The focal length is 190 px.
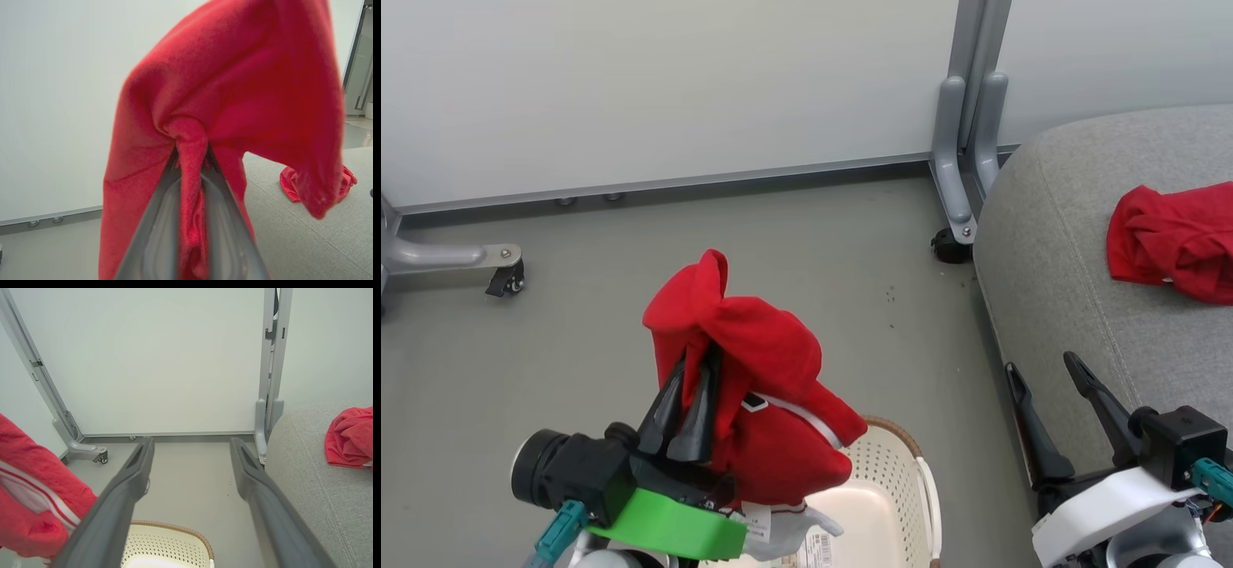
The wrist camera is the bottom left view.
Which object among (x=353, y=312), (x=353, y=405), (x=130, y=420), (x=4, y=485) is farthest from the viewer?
(x=130, y=420)

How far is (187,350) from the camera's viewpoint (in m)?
0.79

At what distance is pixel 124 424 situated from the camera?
3.416ft

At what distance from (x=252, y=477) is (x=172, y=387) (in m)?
0.83

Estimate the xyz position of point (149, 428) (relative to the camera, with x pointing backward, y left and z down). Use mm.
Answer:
(-1025, 200, 1)

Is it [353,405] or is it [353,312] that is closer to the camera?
[353,405]

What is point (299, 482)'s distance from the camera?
35.5 centimetres

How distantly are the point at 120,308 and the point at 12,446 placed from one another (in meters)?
0.76

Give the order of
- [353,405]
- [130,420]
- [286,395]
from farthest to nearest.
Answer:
[130,420] > [286,395] > [353,405]

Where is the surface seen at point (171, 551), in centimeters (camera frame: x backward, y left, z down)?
(-53.1, 4.4, 36.7)

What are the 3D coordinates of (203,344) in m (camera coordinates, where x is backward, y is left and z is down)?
(-0.763, -0.066, -0.328)

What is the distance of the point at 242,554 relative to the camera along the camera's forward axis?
0.54 meters

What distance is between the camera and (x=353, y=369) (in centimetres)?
70.2

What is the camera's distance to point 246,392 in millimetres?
831

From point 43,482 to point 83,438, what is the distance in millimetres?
1102

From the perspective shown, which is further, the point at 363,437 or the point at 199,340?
the point at 199,340

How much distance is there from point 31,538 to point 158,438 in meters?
0.97

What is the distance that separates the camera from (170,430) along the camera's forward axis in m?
1.00

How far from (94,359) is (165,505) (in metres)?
0.72

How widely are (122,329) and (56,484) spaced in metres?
0.77

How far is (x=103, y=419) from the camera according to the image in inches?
41.31

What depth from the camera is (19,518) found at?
0.16m

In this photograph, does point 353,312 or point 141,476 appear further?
point 353,312
